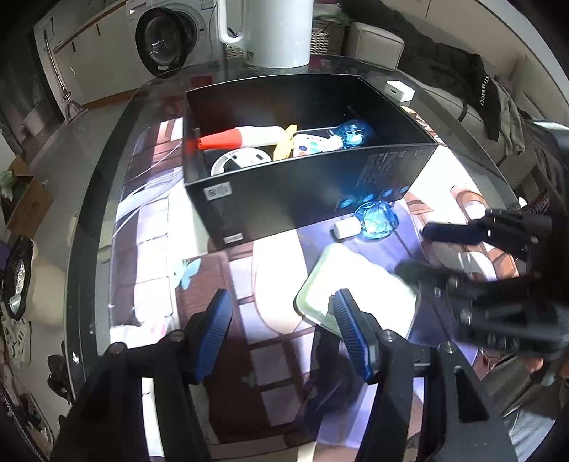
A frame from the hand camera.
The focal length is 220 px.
Operator: Please tell me the depth of the black open box at pixel (313, 177) as seen from the camera. (in inches) Round it. Answer in JSON.
Robot: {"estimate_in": 5}
Operator: Is the blue bottle at pixel (353, 133) less than 3 in from the camera? Answer in JSON.
Robot: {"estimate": false}
Operator: Guess how far the white cap at pixel (347, 228) is from the lens. (in inches) Round it. Answer in JSON.
Robot: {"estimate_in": 6}
Operator: How far off is the red-capped white bottle at pixel (242, 137) from whoever took this picture? (in inches) Round it. Answer in JSON.
Robot: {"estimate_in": 7}
Operator: Estimate the distance from the camera to the spot at (207, 362). (in inches) Round it. Answer in JSON.
Robot: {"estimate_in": 3}
Operator: Please estimate how far the black open box at pixel (313, 177) lies from the spot at (436, 281). (in inches) Round it. Answer in JSON.
Robot: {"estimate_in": 5}
Operator: What depth would a depth sensor at the camera report for the small white charger block at pixel (399, 90)? (in inches) Round it. Answer in JSON.
Robot: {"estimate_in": 11}
